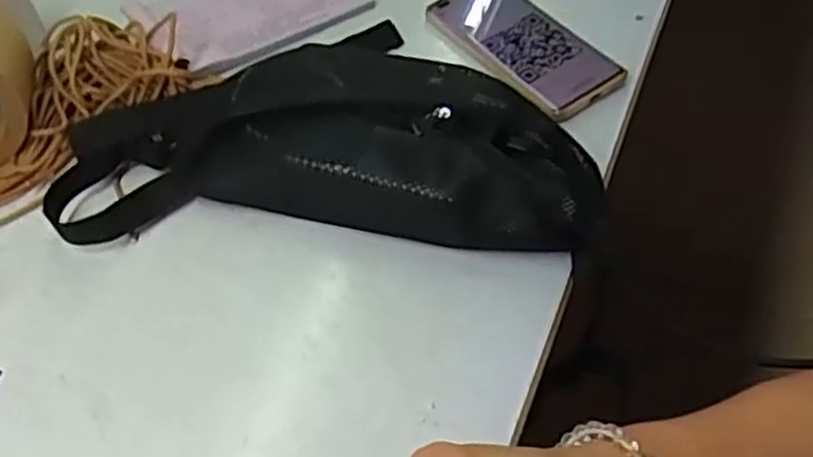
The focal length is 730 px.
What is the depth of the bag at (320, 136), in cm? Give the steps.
Edges: (45, 191), (602, 202)
Physical size ≈ 38.7 cm
Apparent size = √((602 - 45)² + (202 - 191)²) = 557 px
Distance = focal length × physical size / apparent size = 730 × 38.7 / 557 = 50.7 cm
